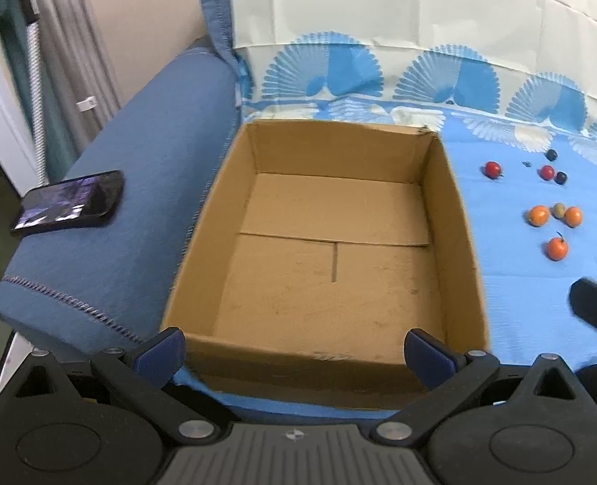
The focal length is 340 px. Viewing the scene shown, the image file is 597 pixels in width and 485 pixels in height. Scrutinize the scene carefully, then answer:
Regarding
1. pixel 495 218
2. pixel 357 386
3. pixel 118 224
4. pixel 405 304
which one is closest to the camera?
pixel 357 386

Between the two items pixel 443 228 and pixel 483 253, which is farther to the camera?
pixel 483 253

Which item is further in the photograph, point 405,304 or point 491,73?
point 491,73

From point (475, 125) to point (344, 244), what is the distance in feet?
1.569

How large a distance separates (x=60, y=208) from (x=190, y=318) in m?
0.199

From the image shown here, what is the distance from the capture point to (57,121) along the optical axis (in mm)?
662

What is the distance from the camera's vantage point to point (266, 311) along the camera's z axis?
1.265 feet

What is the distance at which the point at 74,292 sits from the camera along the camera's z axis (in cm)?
26.8

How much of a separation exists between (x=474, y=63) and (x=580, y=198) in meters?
0.378

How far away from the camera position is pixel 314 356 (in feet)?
0.807

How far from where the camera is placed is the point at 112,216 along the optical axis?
32.8 centimetres

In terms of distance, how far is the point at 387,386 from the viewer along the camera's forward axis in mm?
274

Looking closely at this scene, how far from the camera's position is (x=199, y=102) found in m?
0.531

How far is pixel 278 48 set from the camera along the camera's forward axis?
63.7 cm

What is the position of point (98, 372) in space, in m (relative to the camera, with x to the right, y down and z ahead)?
(-0.056, 0.036, 0.077)

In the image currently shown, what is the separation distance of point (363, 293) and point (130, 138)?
0.383 metres

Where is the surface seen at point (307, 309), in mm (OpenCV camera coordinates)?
(10, 78, 387)
